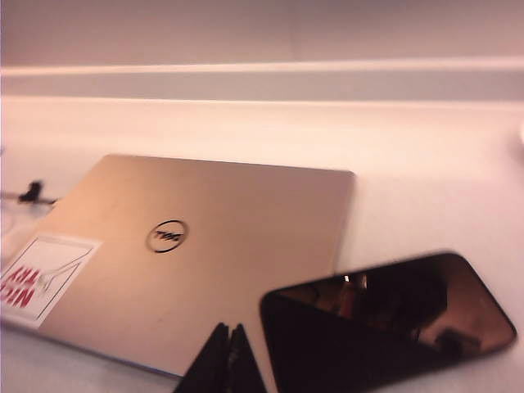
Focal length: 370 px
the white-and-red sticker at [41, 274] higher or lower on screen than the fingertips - higher
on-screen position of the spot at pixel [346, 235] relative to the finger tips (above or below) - above
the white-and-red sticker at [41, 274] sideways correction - left 208mm
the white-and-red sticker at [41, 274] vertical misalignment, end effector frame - down 167mm
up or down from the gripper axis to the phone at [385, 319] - down
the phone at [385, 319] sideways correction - right 92mm
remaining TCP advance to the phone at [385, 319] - 122mm
